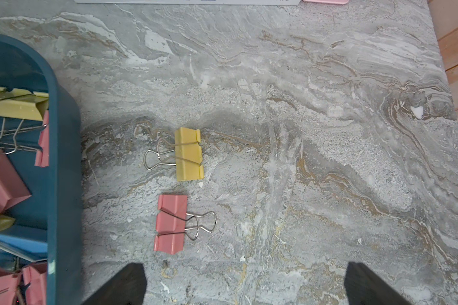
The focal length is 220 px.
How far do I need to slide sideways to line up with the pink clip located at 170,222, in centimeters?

left: 7.6 cm

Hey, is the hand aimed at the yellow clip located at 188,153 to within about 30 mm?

no

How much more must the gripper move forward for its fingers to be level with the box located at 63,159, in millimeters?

approximately 93 mm

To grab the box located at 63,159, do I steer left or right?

left

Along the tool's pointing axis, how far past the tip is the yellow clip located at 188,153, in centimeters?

approximately 14.0 cm

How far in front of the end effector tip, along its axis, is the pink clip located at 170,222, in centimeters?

approximately 9.9 cm

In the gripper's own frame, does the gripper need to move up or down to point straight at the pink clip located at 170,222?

down

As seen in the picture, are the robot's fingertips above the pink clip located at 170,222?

no

